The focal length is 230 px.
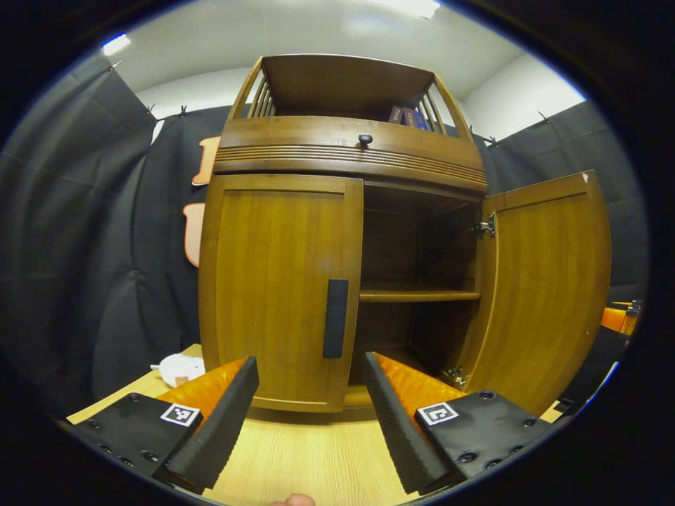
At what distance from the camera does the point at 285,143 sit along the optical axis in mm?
371

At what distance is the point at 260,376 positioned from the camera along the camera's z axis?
350 mm

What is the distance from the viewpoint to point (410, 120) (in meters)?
0.62

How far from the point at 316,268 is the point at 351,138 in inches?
11.36

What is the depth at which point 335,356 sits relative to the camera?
1.084 feet

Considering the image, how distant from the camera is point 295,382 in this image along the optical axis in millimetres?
355

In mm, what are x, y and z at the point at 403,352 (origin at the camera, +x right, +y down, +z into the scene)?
(240, 389, 694)

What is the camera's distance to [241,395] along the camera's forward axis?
0.10m

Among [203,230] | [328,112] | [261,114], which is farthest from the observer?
[328,112]

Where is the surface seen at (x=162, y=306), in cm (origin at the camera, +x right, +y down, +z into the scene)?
(-78.5, 28.0, 76.4)

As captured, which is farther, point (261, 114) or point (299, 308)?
point (261, 114)

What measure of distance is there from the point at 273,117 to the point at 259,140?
81 millimetres

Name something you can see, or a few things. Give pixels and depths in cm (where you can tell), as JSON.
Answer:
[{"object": "dark knob", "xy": [365, 139], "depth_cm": 36.7}, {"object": "light wood bench", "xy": [311, 457]}]

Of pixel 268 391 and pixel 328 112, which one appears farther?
pixel 328 112

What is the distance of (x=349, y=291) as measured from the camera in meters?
0.37

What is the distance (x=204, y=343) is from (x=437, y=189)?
55.9 cm

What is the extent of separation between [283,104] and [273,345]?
96.8 cm

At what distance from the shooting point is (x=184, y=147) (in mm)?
802
